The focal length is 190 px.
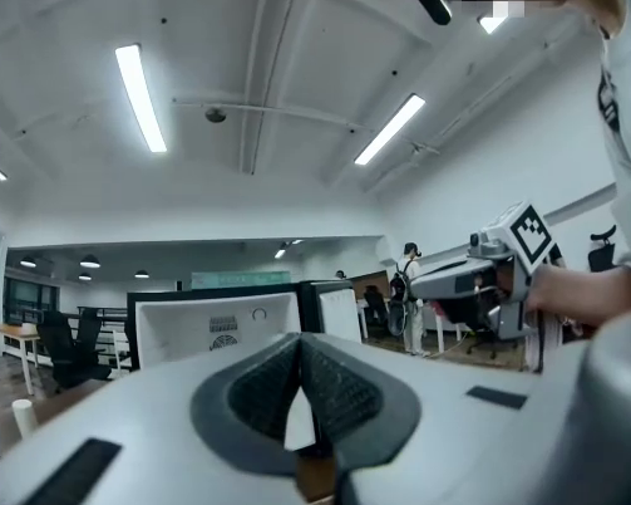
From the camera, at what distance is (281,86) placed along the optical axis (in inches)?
65.81

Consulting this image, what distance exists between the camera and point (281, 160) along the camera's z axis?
3.015 meters

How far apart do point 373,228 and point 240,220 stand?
8.914 feet

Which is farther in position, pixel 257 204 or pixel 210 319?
pixel 257 204

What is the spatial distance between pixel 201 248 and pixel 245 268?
111.8cm

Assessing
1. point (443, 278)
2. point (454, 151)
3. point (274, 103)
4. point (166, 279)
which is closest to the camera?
point (443, 278)

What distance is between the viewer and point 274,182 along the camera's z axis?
3286mm

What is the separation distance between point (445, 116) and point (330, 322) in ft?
11.089

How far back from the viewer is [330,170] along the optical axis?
3.470m

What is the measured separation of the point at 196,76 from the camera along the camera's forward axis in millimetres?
1409

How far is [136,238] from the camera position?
2248 millimetres

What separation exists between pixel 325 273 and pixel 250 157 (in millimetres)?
3263

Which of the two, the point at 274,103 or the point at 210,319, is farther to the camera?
the point at 274,103

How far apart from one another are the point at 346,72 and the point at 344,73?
0.033 meters

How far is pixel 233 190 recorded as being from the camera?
2.972 m

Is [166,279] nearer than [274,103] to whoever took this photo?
No

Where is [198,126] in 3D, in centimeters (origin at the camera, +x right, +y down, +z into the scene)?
(-164.4, -179.0, 207.6)

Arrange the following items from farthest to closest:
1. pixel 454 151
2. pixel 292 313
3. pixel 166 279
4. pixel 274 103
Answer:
pixel 166 279, pixel 454 151, pixel 274 103, pixel 292 313

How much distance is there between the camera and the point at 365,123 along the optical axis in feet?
7.928

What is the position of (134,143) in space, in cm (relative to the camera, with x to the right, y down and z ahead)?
(-273.6, -162.8, 188.9)

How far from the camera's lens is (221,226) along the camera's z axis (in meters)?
2.819

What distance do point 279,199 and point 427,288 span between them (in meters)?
3.320

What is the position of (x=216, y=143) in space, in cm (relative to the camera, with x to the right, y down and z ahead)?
(-154.3, -170.1, 246.8)
